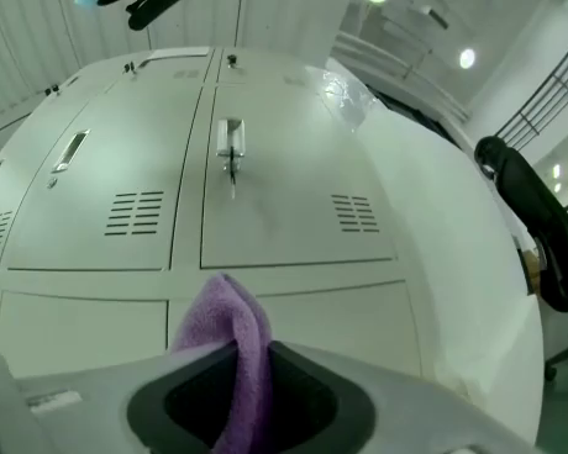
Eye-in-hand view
Looking through the camera, the cloth @ (230, 337) is about 98 millimetres away.
The vector from the cloth @ (230, 337) to the point at (247, 371) has a length of 24 millimetres.
The z-distance from the camera to the point at (156, 349) is 122 millimetres.
The distance between the camera and the point at (415, 188) comes out to 294 millimetres.
From where the picture was taken, the point at (317, 375) is about 62 millimetres away.
The point at (321, 201) is at a depth of 262 millimetres.
In camera coordinates, the point at (247, 371) has a depth of 83 millimetres.
Measured from the camera, the closer of the point at (220, 149) and the point at (266, 276) is the point at (266, 276).
